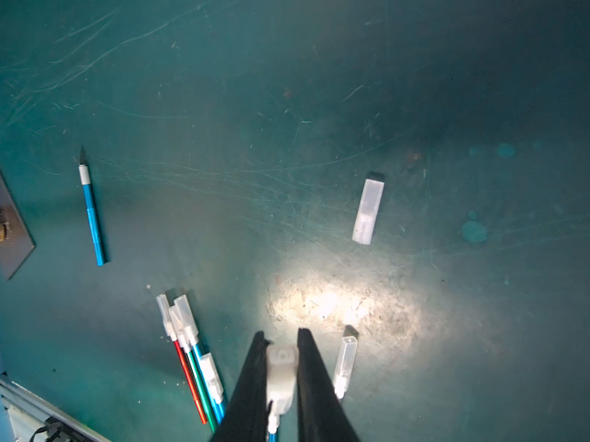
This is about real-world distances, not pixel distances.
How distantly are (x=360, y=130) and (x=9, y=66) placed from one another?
1.473 feet

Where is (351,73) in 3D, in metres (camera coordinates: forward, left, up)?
(0.159, -0.036, 0.089)

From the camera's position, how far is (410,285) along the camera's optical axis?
17.7cm

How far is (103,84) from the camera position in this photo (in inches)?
9.19

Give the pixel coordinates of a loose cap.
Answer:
[368,212]

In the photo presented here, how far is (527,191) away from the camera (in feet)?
0.478

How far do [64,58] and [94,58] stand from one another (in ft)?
0.172

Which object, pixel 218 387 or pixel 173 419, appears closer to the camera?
pixel 218 387

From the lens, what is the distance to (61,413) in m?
0.423

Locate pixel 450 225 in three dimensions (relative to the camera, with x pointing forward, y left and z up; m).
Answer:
(0.161, -0.095, -0.002)

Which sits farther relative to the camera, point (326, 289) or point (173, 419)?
point (173, 419)

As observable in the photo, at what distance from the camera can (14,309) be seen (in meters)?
0.416

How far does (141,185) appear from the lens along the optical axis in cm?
24.4

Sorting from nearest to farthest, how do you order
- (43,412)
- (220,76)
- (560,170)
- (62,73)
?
(560,170) → (220,76) → (62,73) → (43,412)

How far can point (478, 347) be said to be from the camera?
17.2 centimetres

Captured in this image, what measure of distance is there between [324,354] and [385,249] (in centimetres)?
9.9

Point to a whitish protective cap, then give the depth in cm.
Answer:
(281, 369), 8.0 cm

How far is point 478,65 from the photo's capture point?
0.456ft

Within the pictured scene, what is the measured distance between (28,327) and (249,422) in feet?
1.928
